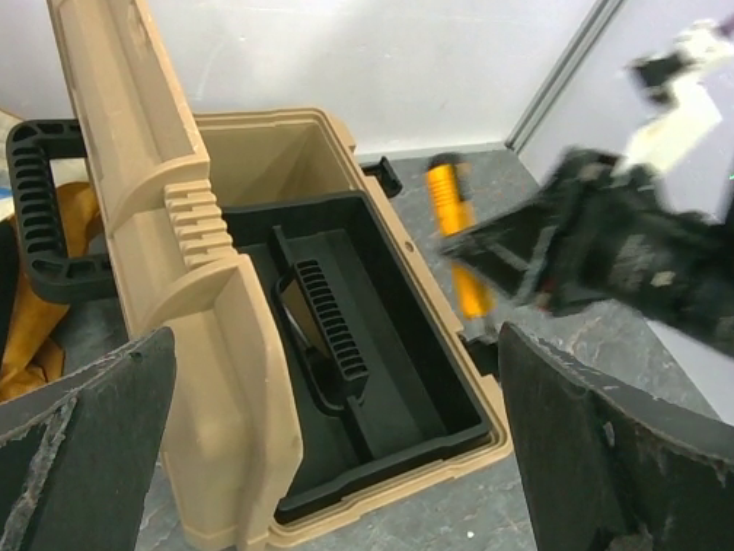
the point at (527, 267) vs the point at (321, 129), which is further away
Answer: the point at (321, 129)
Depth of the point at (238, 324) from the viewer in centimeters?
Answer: about 20.4 cm
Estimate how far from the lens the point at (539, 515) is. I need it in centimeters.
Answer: about 12.1 cm
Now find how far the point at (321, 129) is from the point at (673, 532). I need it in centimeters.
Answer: about 64.4 cm
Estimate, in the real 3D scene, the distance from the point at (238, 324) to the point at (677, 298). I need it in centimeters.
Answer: about 22.2 cm
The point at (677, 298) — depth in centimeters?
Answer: about 29.3 cm
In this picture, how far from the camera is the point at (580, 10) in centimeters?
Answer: about 91.1 cm
